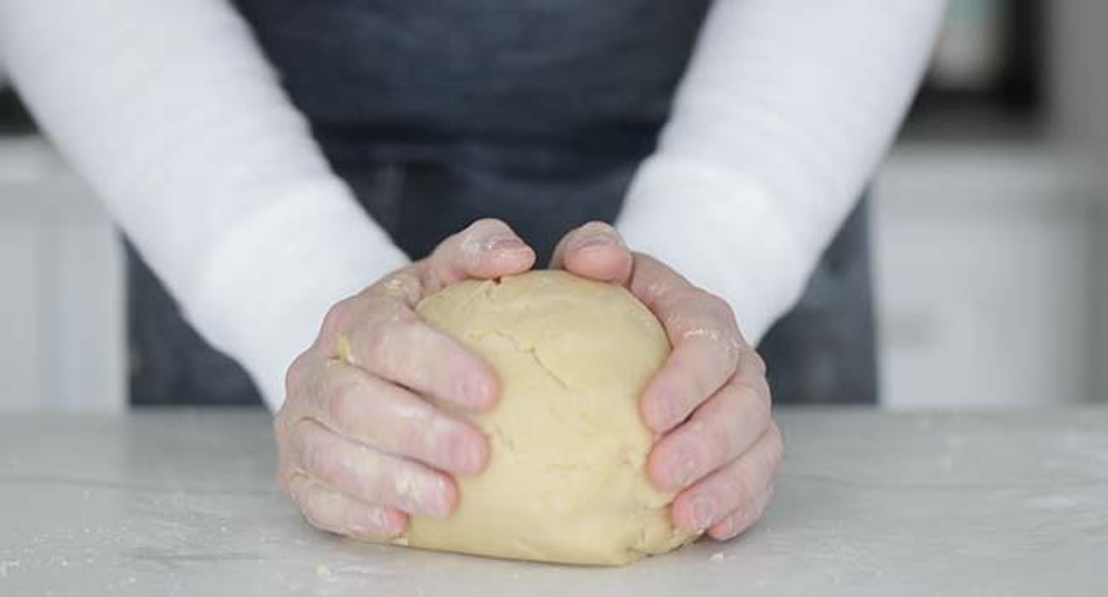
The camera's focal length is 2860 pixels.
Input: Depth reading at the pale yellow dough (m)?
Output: 1.23 m
